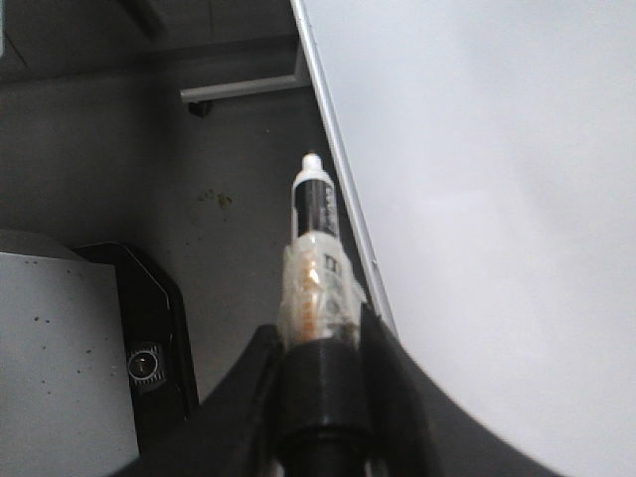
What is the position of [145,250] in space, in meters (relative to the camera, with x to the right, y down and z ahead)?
(-0.355, 0.047, 0.985)

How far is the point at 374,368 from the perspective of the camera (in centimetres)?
9.1

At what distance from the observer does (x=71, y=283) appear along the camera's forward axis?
2.235 ft

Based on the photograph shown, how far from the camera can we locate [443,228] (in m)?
0.378

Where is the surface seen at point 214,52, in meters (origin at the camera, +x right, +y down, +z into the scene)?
(-0.250, -0.410, 1.141)

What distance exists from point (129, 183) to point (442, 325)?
0.830 m

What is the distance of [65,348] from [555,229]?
1.962 feet

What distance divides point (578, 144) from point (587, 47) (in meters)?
0.061

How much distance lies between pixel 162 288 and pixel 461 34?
707 millimetres

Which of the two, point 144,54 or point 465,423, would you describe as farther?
point 144,54

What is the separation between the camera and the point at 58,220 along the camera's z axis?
0.980 meters

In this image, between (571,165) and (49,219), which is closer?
(571,165)

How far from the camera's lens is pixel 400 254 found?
1.332 ft

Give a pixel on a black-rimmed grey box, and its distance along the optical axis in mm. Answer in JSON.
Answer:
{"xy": [89, 338], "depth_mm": 693}

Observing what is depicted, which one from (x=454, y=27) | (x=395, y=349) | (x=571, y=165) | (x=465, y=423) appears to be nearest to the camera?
(x=465, y=423)

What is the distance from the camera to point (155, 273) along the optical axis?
36.50 inches

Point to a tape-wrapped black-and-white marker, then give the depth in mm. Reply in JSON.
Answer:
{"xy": [315, 239], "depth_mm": 120}

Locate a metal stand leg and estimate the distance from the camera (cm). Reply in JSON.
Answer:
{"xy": [243, 86], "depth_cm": 109.8}

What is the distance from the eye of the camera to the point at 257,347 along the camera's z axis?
0.099 meters

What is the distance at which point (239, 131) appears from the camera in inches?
42.67
